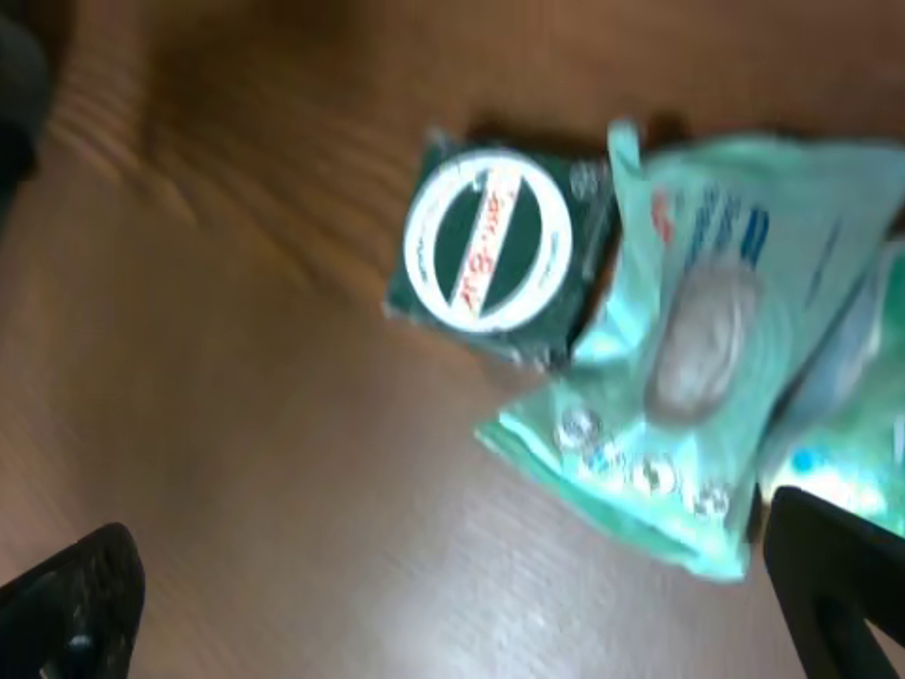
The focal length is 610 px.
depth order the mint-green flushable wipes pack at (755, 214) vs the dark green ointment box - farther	the dark green ointment box
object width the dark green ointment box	66 mm
